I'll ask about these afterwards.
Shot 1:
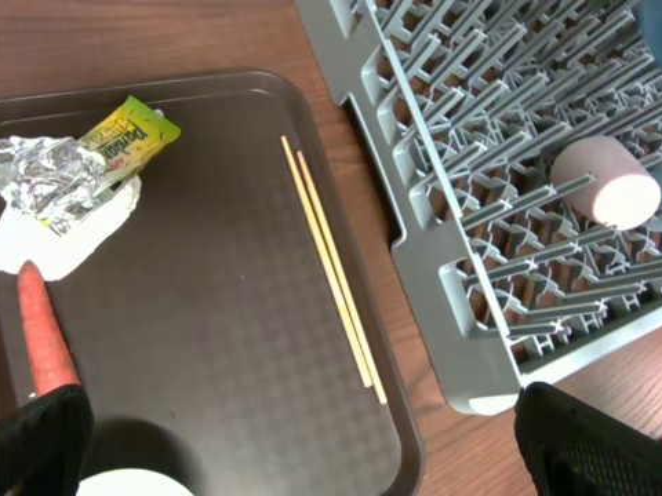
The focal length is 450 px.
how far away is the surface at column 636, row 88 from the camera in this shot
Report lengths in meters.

0.569

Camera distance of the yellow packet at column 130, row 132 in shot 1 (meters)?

0.354

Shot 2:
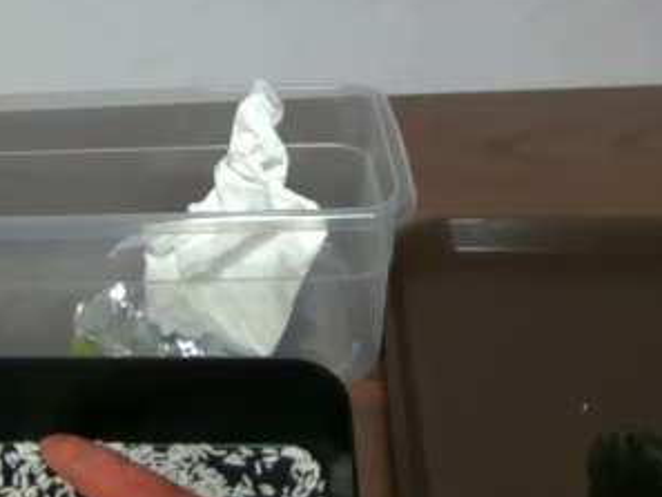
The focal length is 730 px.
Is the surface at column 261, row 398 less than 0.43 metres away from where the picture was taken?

Yes

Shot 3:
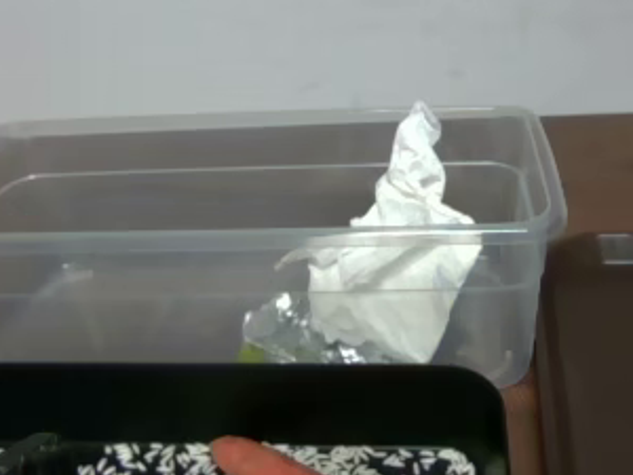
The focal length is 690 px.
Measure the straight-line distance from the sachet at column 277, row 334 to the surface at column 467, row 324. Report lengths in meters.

0.087

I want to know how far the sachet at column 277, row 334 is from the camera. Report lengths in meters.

0.321

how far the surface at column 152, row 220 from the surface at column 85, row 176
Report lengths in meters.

0.047

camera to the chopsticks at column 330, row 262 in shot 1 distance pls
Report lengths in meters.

0.410

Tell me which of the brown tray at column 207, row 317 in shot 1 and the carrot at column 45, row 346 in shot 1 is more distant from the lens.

brown tray

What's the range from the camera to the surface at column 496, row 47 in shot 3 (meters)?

0.570

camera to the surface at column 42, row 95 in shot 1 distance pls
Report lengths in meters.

0.355

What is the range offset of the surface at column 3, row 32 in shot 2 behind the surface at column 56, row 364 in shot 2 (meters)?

0.278

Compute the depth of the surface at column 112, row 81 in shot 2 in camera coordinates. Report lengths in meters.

0.596

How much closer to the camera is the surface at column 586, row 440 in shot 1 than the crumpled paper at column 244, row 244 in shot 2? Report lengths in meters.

0.210

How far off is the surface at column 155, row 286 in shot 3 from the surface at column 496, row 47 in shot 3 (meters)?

0.389

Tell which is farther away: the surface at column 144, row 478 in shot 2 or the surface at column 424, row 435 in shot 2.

surface at column 424, row 435 in shot 2

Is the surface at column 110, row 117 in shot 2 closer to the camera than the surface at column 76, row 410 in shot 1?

No

